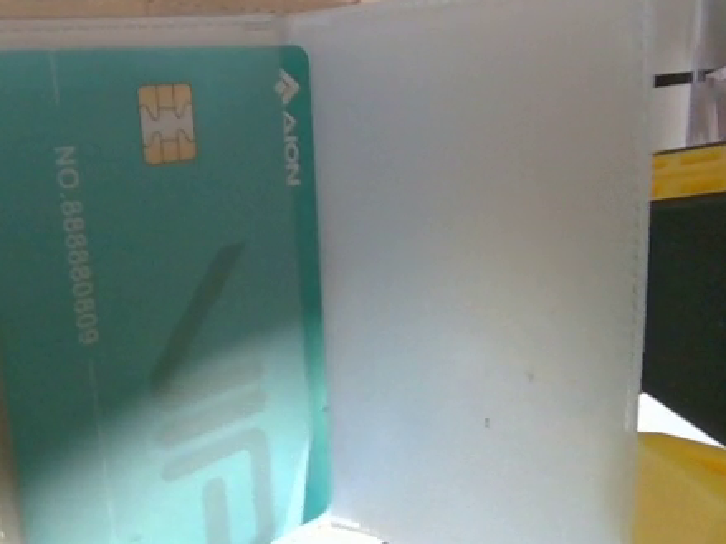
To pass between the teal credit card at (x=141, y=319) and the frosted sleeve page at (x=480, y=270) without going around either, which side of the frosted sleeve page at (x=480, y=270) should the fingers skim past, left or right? left
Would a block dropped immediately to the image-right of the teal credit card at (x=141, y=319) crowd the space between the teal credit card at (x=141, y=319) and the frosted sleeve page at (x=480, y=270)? yes
